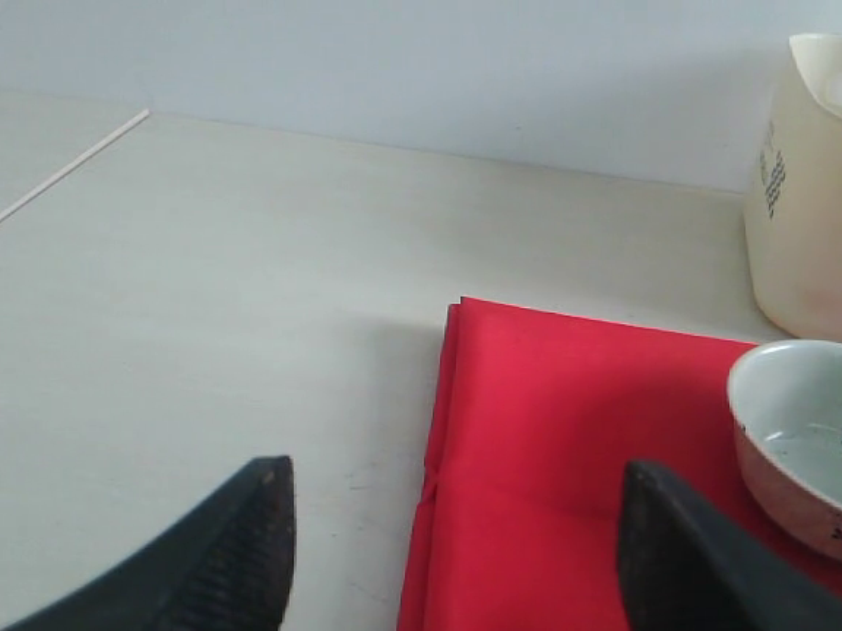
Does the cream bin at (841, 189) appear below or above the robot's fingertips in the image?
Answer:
Above
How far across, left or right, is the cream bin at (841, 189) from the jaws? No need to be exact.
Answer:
Right: 21 centimeters
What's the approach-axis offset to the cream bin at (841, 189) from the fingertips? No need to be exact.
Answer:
Approximately 30 centimeters
